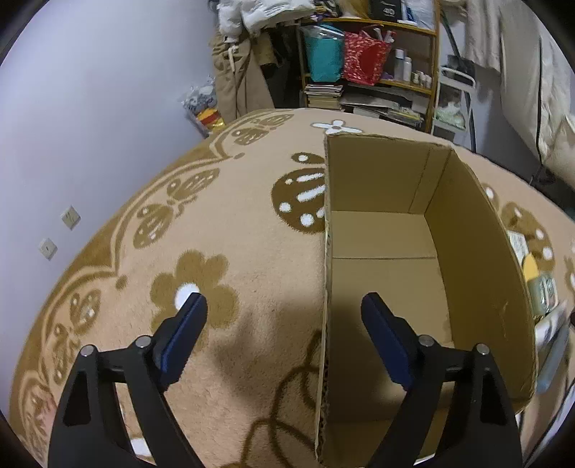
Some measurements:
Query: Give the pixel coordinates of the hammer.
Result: I can't answer that: there isn't a hammer in the photo.
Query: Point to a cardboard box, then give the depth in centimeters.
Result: (413,230), 23.9 cm
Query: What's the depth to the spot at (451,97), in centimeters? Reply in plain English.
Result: Depth: 70.3 cm.
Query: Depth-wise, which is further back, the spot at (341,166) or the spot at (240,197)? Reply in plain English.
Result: The spot at (240,197) lies farther out.
